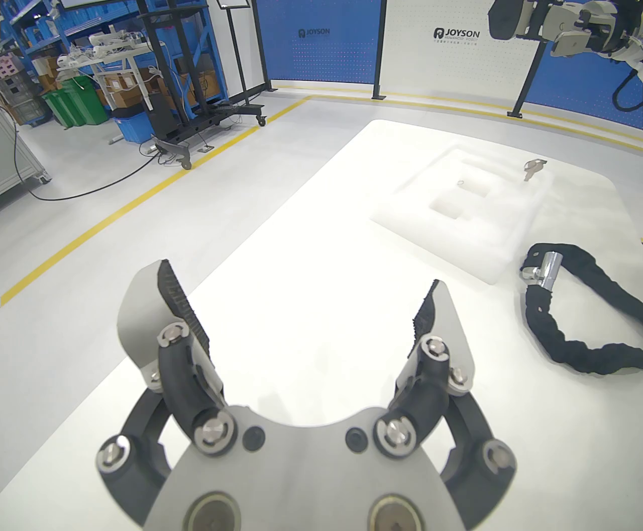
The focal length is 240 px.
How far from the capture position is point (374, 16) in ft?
7.216

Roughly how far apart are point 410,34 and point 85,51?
305.1cm

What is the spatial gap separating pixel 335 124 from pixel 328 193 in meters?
2.231

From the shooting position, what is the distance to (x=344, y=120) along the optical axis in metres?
2.327

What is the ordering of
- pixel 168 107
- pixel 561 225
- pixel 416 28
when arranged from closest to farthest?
pixel 561 225 < pixel 168 107 < pixel 416 28

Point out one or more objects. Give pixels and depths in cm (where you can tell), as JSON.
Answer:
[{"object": "small key", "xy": [531, 170], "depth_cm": 37.5}, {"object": "tray", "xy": [483, 242], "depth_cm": 30.5}, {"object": "smooth white table", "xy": [312, 220], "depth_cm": 39.9}, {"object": "lock", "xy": [610, 288]}, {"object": "black cloth sleeve", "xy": [567, 347], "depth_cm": 22.6}]

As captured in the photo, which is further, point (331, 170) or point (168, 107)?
point (168, 107)

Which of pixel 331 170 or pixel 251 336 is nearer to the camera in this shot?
pixel 251 336

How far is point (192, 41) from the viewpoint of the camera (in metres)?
2.205

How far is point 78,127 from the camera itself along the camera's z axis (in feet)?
10.047

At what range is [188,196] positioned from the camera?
5.373 ft

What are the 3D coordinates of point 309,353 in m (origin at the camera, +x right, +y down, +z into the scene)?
(0.002, 0.088, 0.254)

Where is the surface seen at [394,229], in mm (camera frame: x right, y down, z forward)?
(138, -65, 379)

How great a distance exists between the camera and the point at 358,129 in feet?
7.101

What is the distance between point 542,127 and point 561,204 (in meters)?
2.579

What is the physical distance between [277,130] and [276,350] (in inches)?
98.12

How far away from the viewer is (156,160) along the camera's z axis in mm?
2069

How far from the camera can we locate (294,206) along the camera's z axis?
0.426 metres
